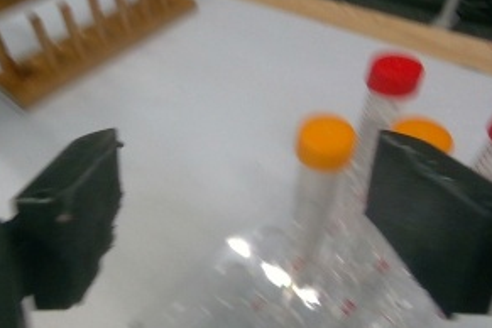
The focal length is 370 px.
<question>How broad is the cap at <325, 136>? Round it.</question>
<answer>I'd say 2 cm.</answer>
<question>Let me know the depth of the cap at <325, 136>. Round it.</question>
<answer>The cap at <325, 136> sits about 13 cm away.</answer>
